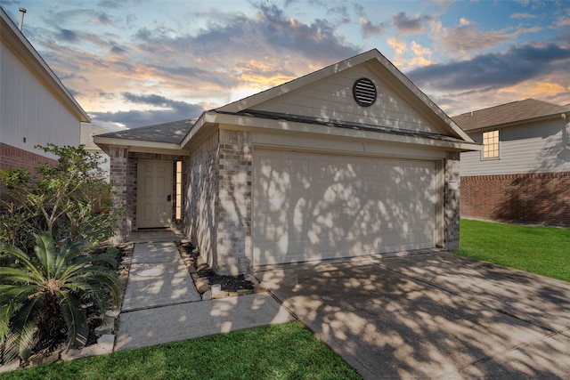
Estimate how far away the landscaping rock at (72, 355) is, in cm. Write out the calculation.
Edges: (61, 357), (81, 352)
Real size ~ 21.0 cm
Apparent size = sqrt((81 - 61)**2 + (357 - 352)**2) = 21 px
Focal length ~ 280 px
Depth = focal length * real size / apparent size = 280 * 21.0 / 21 = 280.0 cm
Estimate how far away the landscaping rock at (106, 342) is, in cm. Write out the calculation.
Edges: (106, 334), (106, 354)
Real size ~ 21.5 cm
Apparent size = 354 - 334 = 20 px
Depth = focal length * real size / apparent size = 280 * 21.5 / 20 = 301.0 cm
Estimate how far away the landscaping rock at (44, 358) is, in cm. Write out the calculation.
Edges: (29, 363), (60, 355)
Real size ~ 30.5 cm
Apparent size = sqrt((60 - 29)**2 + (363 - 355)**2) = 32 px
Depth = focal length * real size / apparent size = 280 * 30.5 / 32 = 266.9 cm
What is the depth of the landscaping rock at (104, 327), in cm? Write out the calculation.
Edges: (114, 318), (97, 336)
Real size ~ 28.6 cm
Apparent size = sqrt((114 - 97)**2 + (336 - 318)**2) = 25 px
Depth = focal length * real size / apparent size = 280 * 28.6 / 25 = 320.3 cm
